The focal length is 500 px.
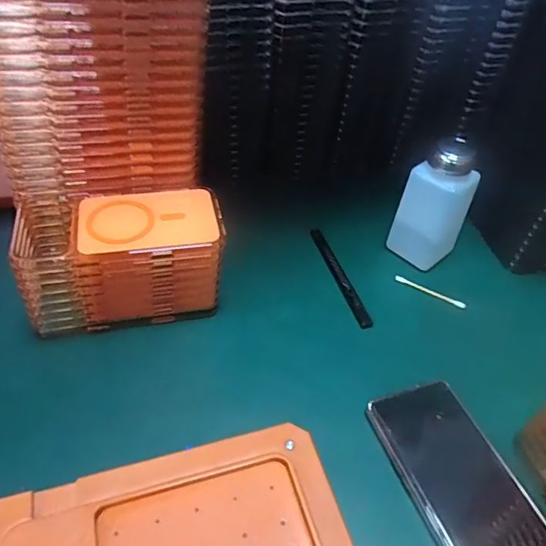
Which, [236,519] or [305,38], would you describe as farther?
[305,38]

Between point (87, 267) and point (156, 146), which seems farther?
point (156, 146)

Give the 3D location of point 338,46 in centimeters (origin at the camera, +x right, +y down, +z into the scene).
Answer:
(6.7, -23.5, 51.4)

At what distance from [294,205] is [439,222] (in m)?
0.194

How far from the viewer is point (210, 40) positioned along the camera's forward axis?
45.6 centimetres

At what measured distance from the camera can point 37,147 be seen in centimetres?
43.9

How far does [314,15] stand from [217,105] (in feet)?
0.422

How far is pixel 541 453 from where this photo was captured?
373mm

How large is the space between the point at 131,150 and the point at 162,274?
0.112 meters

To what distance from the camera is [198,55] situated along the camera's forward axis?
38.9 centimetres

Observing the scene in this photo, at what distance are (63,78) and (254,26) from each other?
7.36 inches

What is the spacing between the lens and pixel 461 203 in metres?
0.491

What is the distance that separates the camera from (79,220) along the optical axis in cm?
41.1

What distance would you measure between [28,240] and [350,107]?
36.7 cm

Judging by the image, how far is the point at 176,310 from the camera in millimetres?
444

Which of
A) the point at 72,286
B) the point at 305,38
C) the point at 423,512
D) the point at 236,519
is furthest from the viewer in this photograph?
the point at 305,38

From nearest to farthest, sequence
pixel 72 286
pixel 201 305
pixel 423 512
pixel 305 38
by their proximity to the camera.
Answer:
pixel 423 512 < pixel 72 286 < pixel 201 305 < pixel 305 38

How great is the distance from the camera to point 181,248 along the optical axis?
406 mm

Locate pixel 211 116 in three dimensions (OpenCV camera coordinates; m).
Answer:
(-0.064, -0.162, 0.512)

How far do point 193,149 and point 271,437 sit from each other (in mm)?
264

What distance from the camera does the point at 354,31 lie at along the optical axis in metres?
0.504

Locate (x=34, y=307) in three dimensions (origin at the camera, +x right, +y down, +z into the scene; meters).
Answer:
(-0.202, 0.029, 0.420)

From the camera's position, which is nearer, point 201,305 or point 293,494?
point 293,494
